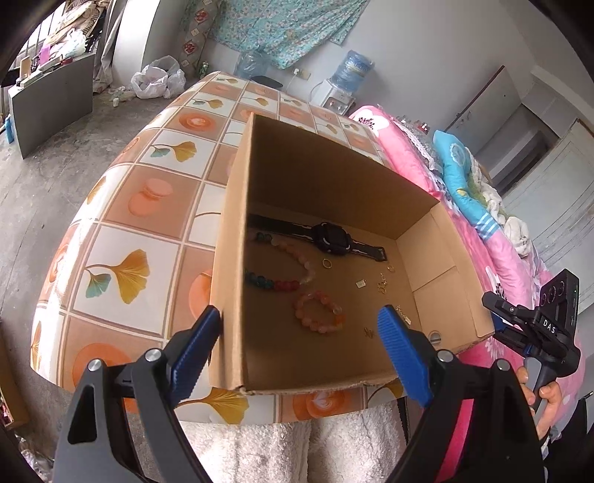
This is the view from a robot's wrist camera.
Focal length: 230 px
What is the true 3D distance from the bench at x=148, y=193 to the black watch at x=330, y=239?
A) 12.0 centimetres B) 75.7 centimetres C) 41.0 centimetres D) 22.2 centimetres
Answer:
D)
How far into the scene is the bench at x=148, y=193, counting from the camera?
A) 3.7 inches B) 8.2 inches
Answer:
B)
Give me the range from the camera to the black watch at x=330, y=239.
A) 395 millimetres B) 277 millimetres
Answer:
B)
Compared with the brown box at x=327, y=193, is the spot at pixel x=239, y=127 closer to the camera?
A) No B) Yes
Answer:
A)
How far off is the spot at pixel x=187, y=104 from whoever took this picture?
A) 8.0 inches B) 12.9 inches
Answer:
B)
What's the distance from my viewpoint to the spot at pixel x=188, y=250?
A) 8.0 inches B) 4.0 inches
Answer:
A)
